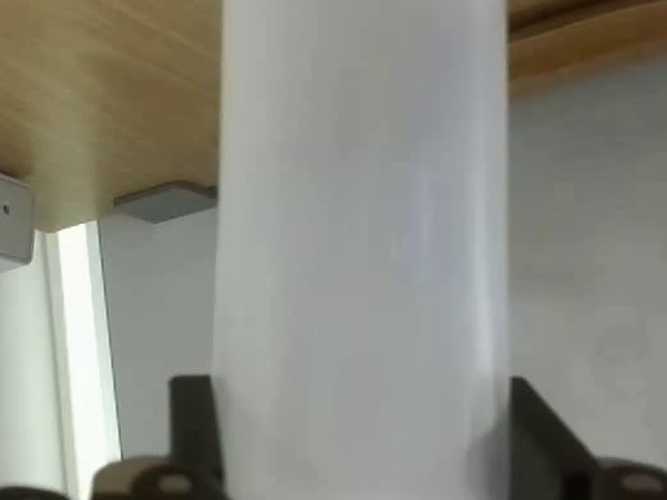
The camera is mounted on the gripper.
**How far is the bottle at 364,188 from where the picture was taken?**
The bottle at 364,188 sits 0.148 meters from the camera.

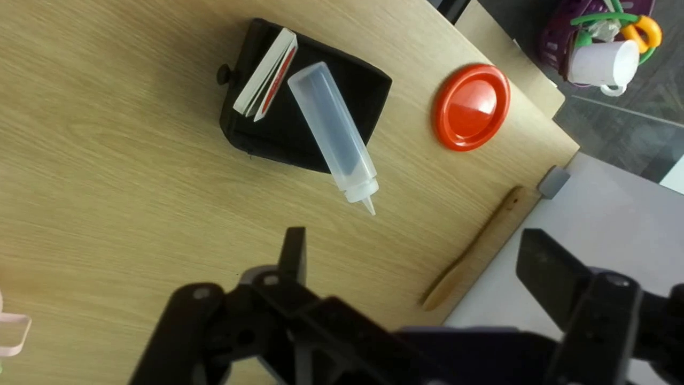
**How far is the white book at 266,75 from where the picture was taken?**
The white book at 266,75 sits 0.375 meters from the camera.

